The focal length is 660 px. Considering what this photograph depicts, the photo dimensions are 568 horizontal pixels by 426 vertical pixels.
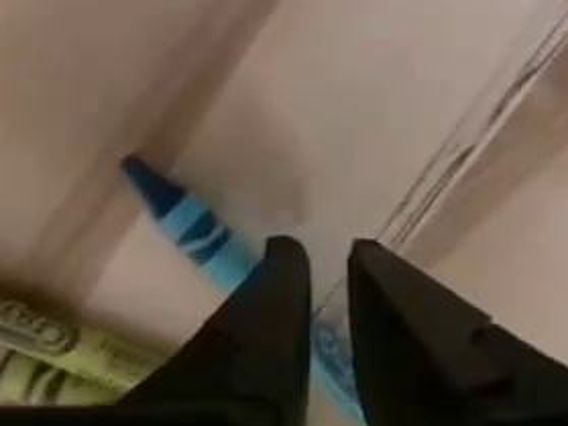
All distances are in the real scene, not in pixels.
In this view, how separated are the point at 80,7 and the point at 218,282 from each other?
56 mm

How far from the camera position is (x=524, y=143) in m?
0.118

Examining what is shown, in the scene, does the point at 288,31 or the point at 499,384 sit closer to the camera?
the point at 499,384

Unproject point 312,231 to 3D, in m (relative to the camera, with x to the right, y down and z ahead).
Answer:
(0.005, 0.003, 0.124)

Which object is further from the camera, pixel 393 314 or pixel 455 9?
pixel 455 9

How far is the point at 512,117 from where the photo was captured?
11.6 cm

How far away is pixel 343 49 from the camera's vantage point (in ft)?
0.375

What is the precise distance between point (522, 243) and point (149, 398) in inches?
3.37

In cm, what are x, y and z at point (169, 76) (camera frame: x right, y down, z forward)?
(-2.1, -2.5, 11.7)

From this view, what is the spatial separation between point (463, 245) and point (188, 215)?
5.1 cm

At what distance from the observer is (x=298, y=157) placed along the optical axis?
12.0 centimetres

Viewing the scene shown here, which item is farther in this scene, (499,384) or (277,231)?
(277,231)

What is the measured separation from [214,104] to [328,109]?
0.067 ft

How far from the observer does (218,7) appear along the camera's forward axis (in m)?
0.113

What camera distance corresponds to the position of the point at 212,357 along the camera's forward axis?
6.7 cm

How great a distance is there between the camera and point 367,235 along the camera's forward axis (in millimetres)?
124

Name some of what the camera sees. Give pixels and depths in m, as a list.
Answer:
- blue crayon (190, 219): 0.120 m

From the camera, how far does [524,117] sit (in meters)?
0.116
